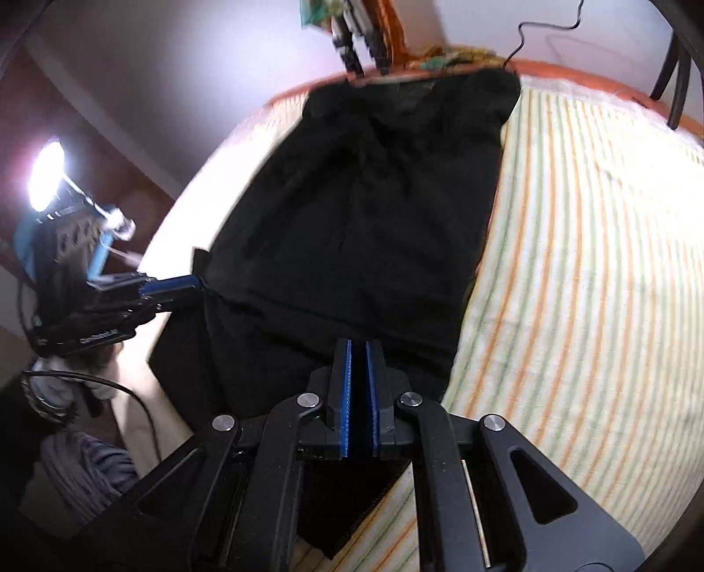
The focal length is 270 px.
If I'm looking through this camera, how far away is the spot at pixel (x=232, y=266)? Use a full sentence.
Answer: The spot at pixel (x=232, y=266) sits 22.7 cm from the camera.
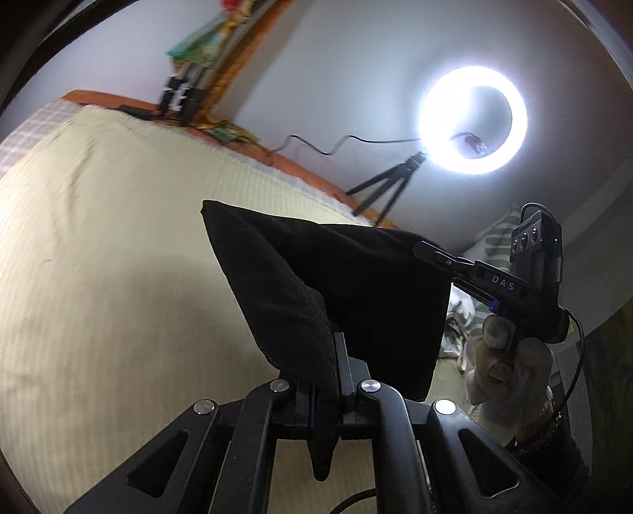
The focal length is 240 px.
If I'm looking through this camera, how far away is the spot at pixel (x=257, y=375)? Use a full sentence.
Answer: The spot at pixel (x=257, y=375) sits 19.7 cm from the camera.
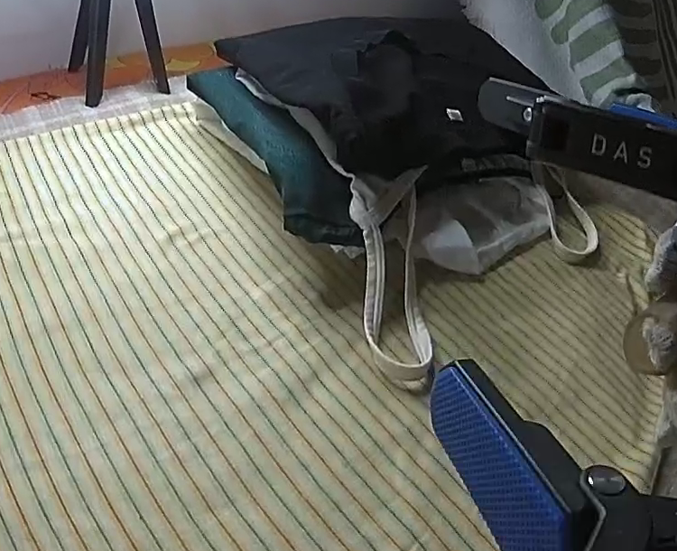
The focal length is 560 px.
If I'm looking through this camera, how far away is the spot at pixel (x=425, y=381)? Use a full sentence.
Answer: The spot at pixel (x=425, y=381) sits 30.3 cm from the camera.
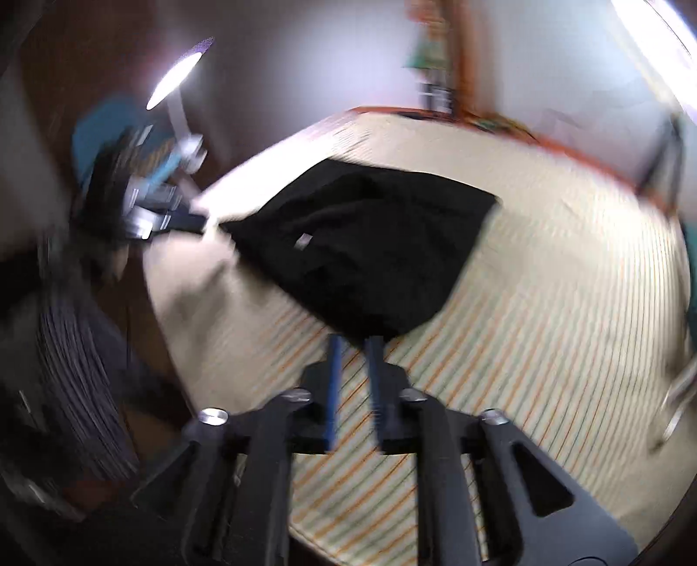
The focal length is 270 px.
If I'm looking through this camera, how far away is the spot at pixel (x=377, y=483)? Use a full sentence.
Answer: The spot at pixel (x=377, y=483) sits 15.6 cm from the camera.
